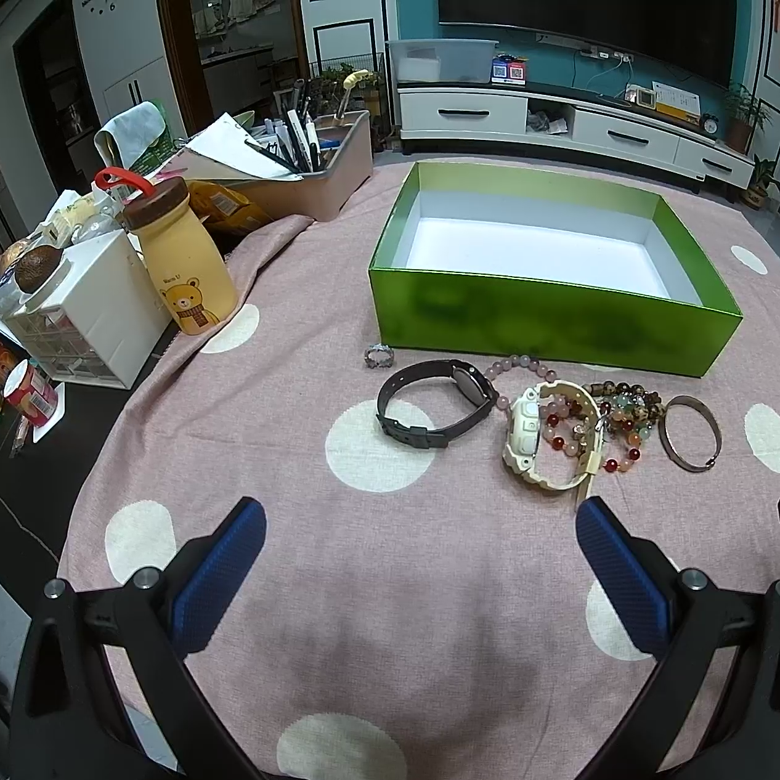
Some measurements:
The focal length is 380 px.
Question: Which side of the image centre is crowded by the cream watch located at 520,451, left or right?
Answer: right

Question: If I put my fingers on the right side of the bear-printed bottle located at 185,265, from the camera's view, are they between the bear-printed bottle located at 185,265 and the black watch located at 475,387?
Answer: yes

Question: Moving sideways, through which edge could the bear-printed bottle located at 185,265 leave the frame after the shorter trip: right or left?
Answer: left

Question: With y measured upward from the image's bottom edge, which of the bear-printed bottle located at 185,265 or the black watch located at 475,387 comes first when sorting by y ascending?
Answer: the black watch

